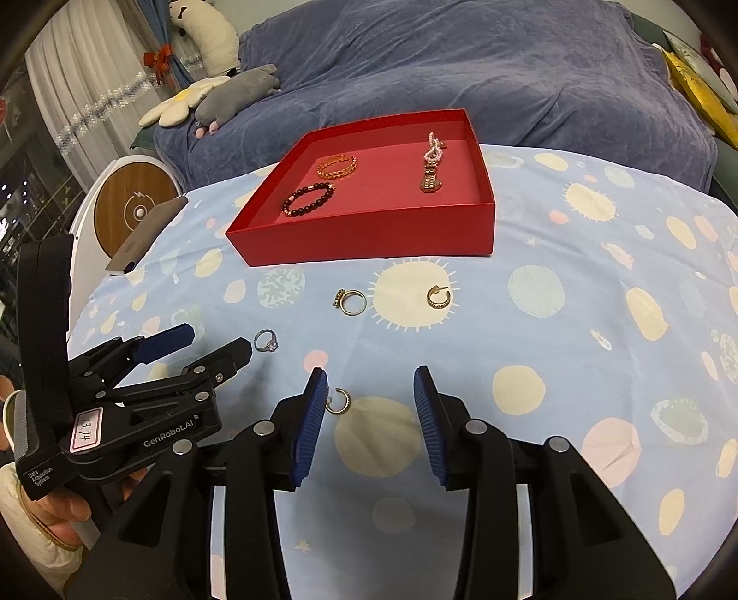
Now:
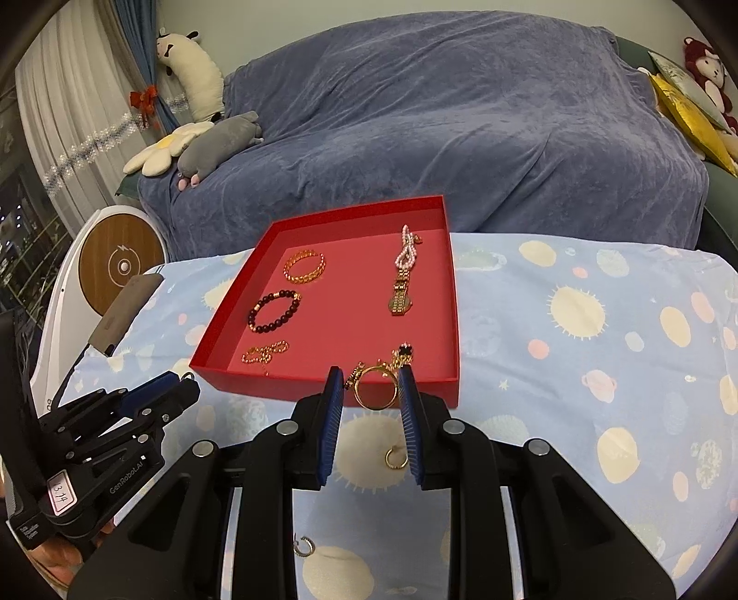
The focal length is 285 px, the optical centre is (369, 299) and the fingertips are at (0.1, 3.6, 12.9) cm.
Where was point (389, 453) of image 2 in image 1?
[431, 291]
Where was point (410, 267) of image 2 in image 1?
[438, 160]
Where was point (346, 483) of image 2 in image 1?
[388, 324]
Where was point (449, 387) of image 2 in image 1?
[483, 230]
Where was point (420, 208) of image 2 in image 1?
[446, 119]
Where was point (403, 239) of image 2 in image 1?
[430, 142]
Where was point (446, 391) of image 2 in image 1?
[481, 234]
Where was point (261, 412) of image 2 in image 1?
[297, 272]
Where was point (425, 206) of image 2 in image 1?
[450, 118]
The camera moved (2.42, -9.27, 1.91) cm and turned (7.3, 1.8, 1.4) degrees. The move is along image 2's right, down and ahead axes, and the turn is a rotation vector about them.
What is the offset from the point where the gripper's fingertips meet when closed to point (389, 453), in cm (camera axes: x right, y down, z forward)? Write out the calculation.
Same point in image 1: (431, 291)
Lens distortion: too large to triangulate
Estimated depth ≈ 18.8 cm
Right of the camera ≈ 1.4 cm
Down from the camera ≈ 11.3 cm
From the fingertips = (right, down, depth) - fingertips = (1.4, 11.3, 18.8) - (0.1, 3.6, 12.9) = (1.3, 7.7, 5.9) cm
If I closed now, would that point be between the fingertips? no
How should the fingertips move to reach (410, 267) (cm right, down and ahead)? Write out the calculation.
Same point in image 1: (438, 160)
Lens distortion: too large to triangulate
Estimated depth ≈ 30.6 cm
Right of the camera = (x - centre x) · depth / focal length = (410 - 369) · 30.6 / 285 = 4.4 cm
Down from the camera = (y - centre y) · depth / focal length = (267 - 299) · 30.6 / 285 = -3.4 cm
From the fingertips = (right, down, depth) - fingertips = (4.4, -3.4, 30.6) - (0.1, 3.6, 12.9) = (4.3, -7.0, 17.7) cm
If I closed now, would that point be between the fingertips? no
